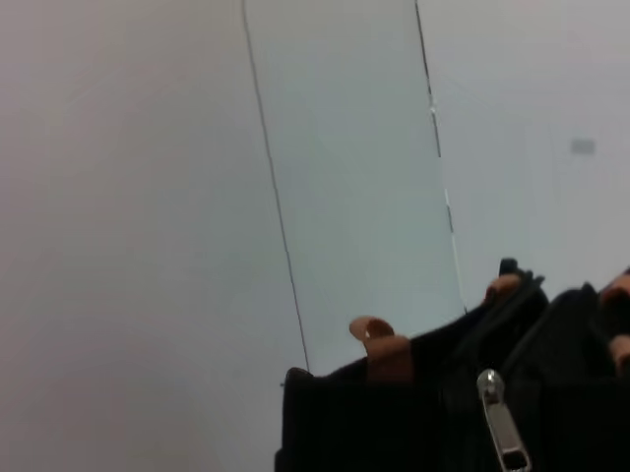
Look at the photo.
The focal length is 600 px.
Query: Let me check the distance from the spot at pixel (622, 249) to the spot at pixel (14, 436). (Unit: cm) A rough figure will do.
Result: 79 cm
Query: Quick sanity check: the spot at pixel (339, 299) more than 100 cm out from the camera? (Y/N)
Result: N
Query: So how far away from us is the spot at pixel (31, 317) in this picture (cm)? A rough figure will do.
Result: 40 cm
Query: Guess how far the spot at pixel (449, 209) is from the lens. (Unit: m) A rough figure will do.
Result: 0.97 m
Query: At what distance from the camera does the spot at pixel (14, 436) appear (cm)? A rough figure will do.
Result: 38 cm
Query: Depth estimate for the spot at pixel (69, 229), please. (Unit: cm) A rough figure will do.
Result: 43 cm
